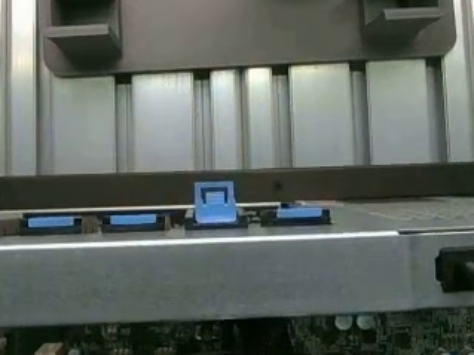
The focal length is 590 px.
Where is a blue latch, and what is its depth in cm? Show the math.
Position in the image: (216, 205)
Opposite edges: (196, 204), (236, 202)
Size in pixels = sqrt((236 - 196)^2 + (204 - 202)^2) = 40 px
Actual size: about 1.1 cm
Distance = focal length * actual size / size in pixels = 590 * 1.1 / 40 = 16.2 cm
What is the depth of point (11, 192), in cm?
27.6
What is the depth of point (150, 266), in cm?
12.2
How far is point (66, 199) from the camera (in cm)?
27.4
